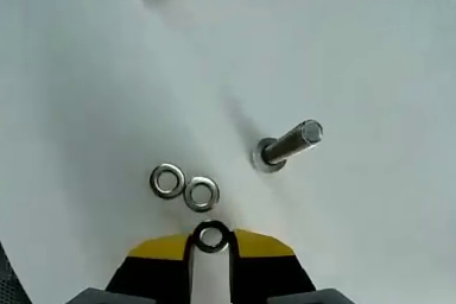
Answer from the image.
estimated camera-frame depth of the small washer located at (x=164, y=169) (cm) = 13.7
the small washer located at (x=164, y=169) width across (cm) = 1.9
